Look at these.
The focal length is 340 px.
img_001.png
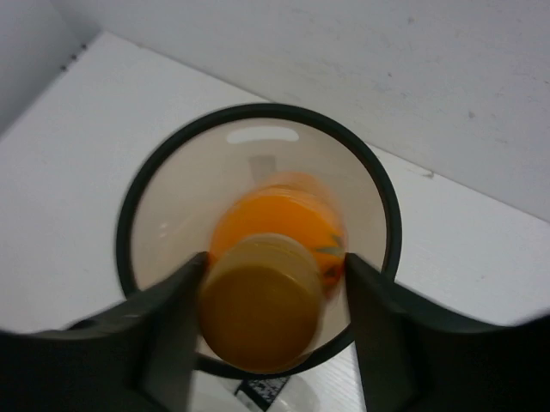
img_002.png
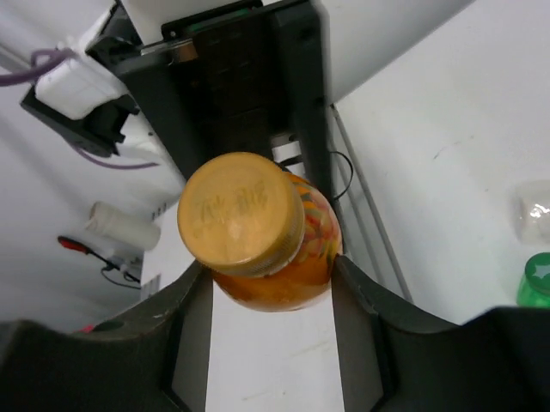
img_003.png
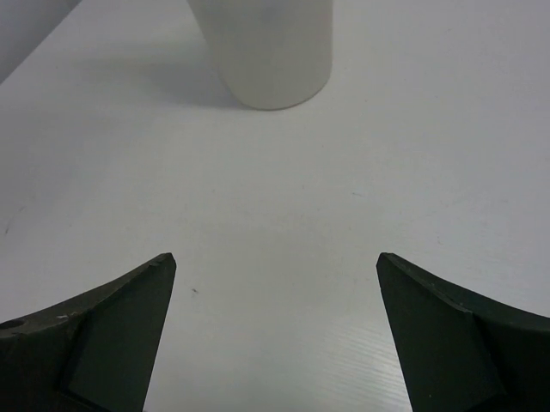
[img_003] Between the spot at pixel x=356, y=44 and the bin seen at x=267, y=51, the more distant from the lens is the spot at pixel x=356, y=44.
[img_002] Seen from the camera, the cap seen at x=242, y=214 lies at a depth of 4 inches.
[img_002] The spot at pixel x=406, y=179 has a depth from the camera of 21 inches.
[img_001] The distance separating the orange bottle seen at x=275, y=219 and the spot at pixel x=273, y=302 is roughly 2 inches.
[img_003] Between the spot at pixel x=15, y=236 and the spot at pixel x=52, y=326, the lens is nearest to the spot at pixel x=52, y=326.
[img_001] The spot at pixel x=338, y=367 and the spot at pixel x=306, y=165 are 11 inches apart.
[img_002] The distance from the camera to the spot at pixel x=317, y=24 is 6 inches.
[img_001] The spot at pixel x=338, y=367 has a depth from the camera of 17 inches.
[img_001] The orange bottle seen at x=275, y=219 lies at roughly 6 inches from the camera.
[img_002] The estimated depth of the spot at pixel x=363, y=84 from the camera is 27 inches.
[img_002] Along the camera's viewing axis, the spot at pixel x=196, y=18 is 6 inches out.
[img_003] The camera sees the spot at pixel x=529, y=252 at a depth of 12 inches.
